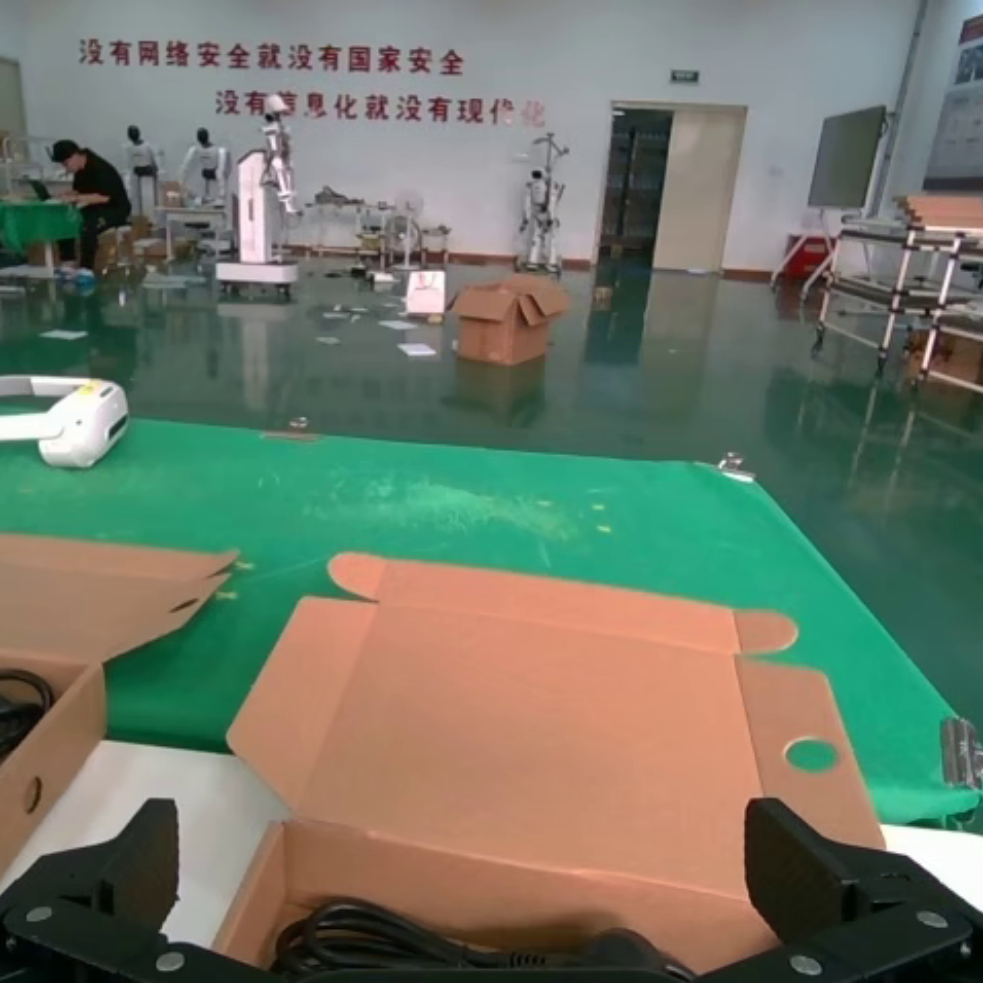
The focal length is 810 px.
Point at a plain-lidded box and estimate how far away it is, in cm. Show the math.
Pixel: (521, 761)
Edges: (246, 758), (856, 767)
Size in pixels = sqrt((856 - 246)^2 + (767 - 758)^2) = 610 px
Actual size: about 30.4 cm
Distance from the camera = focal length * actual size / size in pixels = 810 * 30.4 / 610 = 40.4 cm
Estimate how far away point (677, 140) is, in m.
6.08
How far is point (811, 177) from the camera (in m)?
6.00
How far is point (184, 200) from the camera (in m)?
6.62
